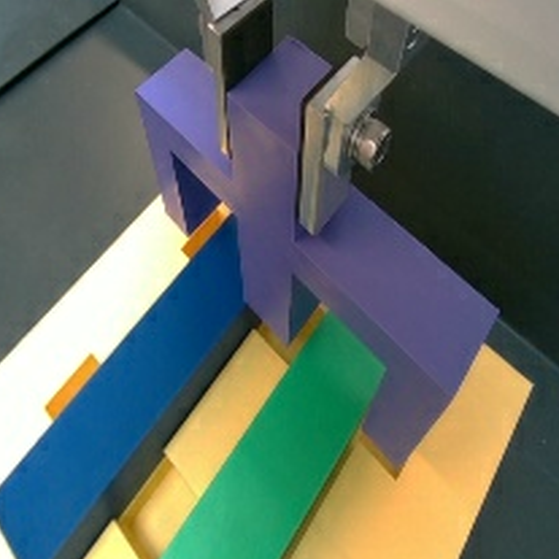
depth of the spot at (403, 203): 13 in.
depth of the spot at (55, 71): 16 in.
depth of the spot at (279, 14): 12 in.
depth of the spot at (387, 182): 13 in.
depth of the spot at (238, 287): 9 in.
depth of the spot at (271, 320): 8 in.
